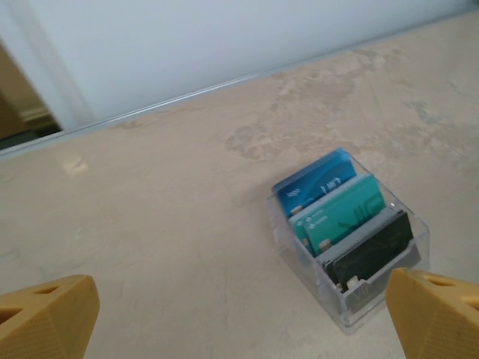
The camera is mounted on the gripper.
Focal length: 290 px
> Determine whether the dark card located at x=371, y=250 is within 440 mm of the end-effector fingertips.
Yes
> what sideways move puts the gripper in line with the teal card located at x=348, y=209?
Right by 98 mm
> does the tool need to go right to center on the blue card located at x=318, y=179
Yes
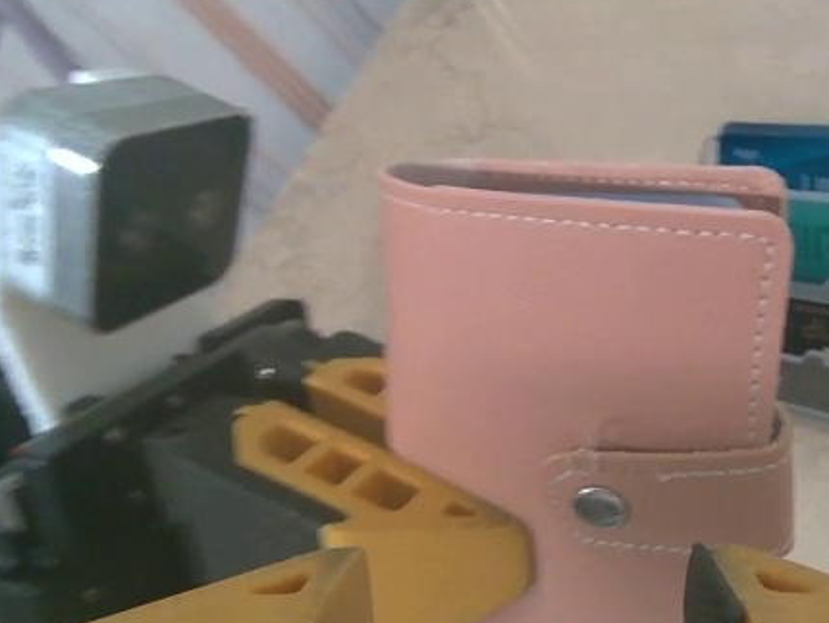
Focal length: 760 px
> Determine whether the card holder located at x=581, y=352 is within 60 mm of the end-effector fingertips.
Yes
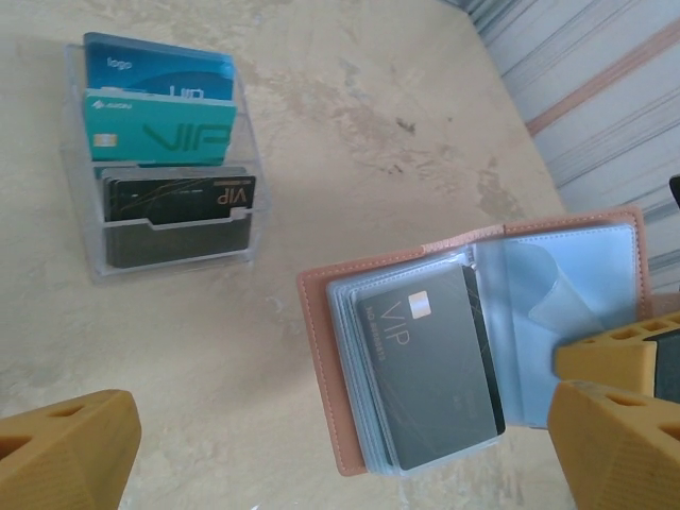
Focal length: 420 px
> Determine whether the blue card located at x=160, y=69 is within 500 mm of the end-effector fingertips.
Yes
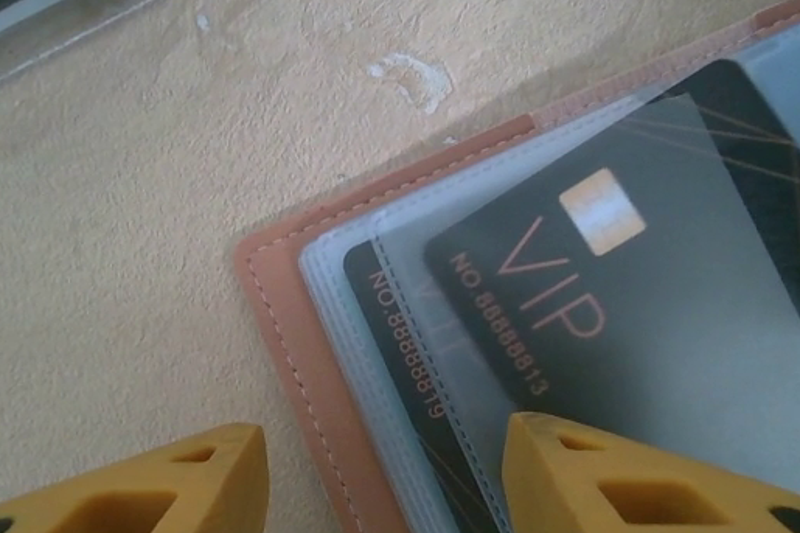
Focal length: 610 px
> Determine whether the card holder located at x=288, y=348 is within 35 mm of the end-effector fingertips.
Yes
